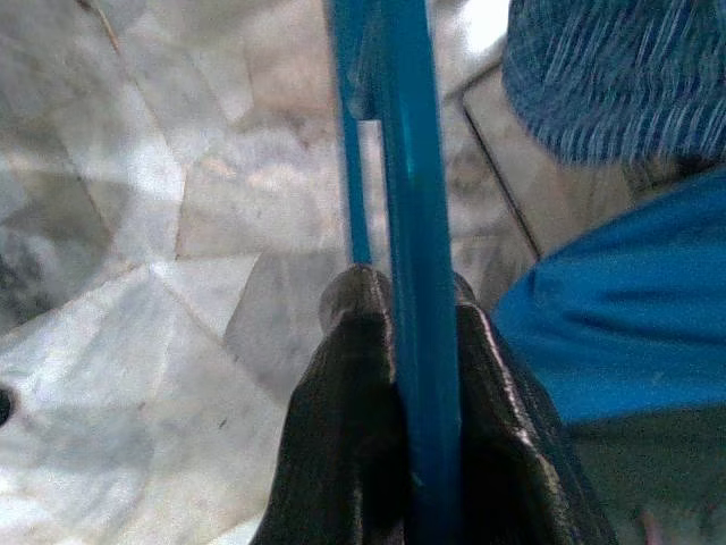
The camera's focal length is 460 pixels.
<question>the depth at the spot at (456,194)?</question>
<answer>approximately 110.0 centimeters</answer>
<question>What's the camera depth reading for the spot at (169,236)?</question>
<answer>approximately 73.6 centimeters</answer>
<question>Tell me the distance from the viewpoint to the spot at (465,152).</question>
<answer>approximately 114.5 centimeters</answer>
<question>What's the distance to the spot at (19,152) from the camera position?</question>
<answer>approximately 65.2 centimeters</answer>
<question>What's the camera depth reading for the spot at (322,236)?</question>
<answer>approximately 88.1 centimeters</answer>
